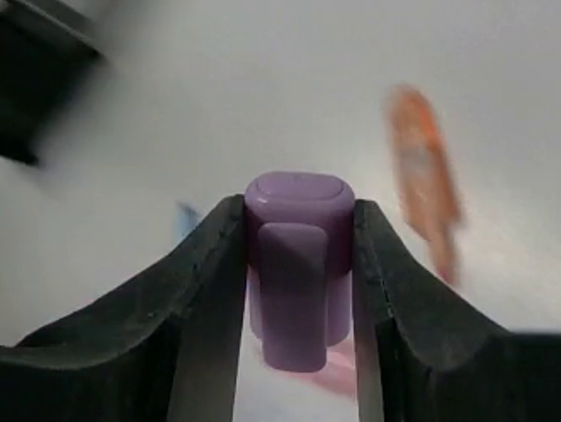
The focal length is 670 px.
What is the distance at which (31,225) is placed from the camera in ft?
1.816

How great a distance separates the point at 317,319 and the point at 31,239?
45.1 cm

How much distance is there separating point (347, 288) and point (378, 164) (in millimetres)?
261

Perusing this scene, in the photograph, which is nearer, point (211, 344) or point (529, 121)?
point (211, 344)

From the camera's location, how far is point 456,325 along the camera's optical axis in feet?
0.264

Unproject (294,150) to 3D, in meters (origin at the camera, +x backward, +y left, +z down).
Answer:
(-0.434, -0.010, -0.040)

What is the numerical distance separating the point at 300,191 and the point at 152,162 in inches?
14.79

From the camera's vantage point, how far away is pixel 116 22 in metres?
0.552

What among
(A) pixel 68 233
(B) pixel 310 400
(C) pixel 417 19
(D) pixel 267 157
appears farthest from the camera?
(A) pixel 68 233

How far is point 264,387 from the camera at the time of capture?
402 millimetres

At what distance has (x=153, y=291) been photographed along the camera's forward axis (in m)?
0.095

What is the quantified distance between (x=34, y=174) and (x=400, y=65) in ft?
1.073

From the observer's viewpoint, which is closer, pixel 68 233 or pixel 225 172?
pixel 225 172

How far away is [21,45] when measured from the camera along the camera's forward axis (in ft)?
1.636

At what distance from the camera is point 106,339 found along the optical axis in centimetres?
7.7

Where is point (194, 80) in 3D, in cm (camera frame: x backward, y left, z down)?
(-49.9, 6.4, -9.8)

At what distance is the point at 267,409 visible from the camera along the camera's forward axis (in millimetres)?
398

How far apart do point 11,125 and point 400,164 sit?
31.6 cm

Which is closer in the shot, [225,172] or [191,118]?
[225,172]

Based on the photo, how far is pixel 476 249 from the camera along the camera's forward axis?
0.354 meters

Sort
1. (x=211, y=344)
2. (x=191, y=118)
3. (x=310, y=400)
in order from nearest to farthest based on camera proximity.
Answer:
1. (x=211, y=344)
2. (x=310, y=400)
3. (x=191, y=118)

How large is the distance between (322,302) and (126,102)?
16.64 inches

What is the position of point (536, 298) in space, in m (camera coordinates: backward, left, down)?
(-0.332, -0.128, 0.044)
